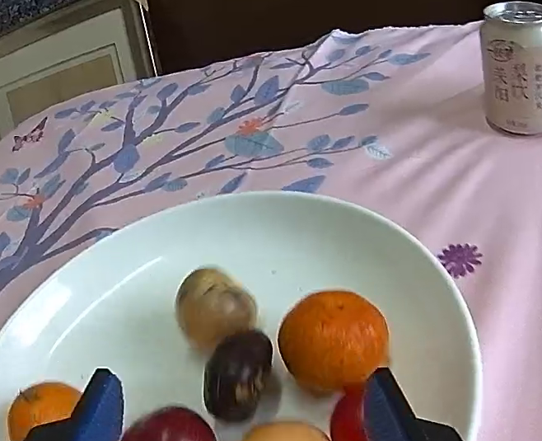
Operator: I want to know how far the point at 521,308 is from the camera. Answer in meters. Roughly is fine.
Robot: Roughly 0.23 m from the viewpoint.
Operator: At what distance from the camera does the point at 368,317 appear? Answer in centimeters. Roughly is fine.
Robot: Estimated at 20 cm.
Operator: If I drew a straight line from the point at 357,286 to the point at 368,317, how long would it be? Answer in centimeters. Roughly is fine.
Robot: That's roughly 5 cm.
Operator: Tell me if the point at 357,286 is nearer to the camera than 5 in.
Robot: No.
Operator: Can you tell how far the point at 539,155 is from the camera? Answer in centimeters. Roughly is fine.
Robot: Maybe 32 cm.
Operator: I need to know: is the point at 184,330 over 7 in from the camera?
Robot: Yes.
